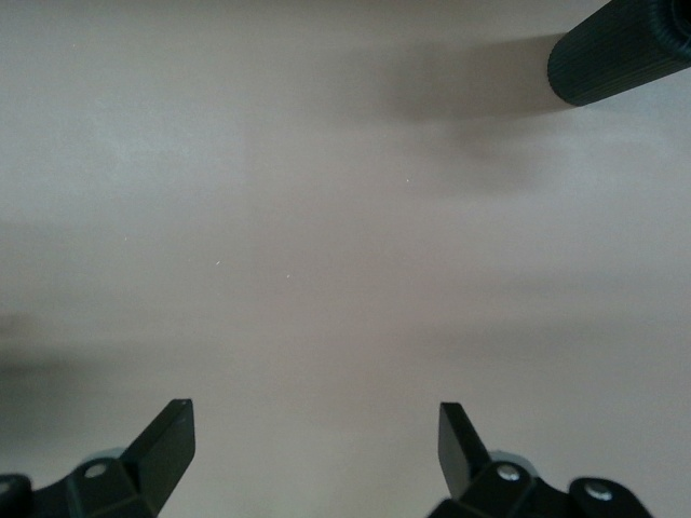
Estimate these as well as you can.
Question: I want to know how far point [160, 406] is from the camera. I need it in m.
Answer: 0.61

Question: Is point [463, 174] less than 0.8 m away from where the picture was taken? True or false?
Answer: true

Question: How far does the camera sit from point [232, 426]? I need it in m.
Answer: 0.62

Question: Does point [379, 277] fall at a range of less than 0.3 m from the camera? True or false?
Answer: false

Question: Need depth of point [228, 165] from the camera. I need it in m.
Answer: 0.56

